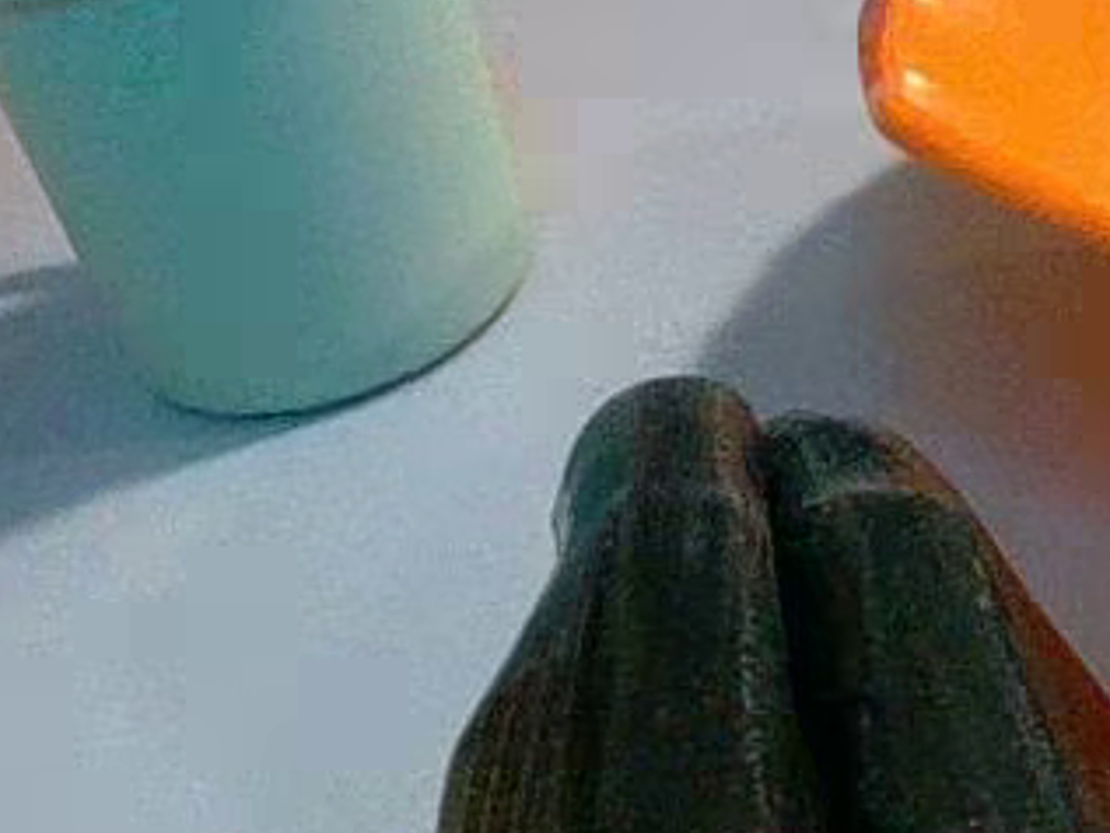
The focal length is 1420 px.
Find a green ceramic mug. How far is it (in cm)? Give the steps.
Location: (225, 36)
Edge pixels: (45, 186), (480, 49)
Apparent size = √((480 - 45)² + (186 - 49)²) = 456 px
True size ≈ 7.1 cm
Depth = focal length · true size / apparent size = 1420 · 7.1 / 456 = 22.1 cm
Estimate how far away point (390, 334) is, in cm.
23.1
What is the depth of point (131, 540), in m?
0.215
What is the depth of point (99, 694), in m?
0.187
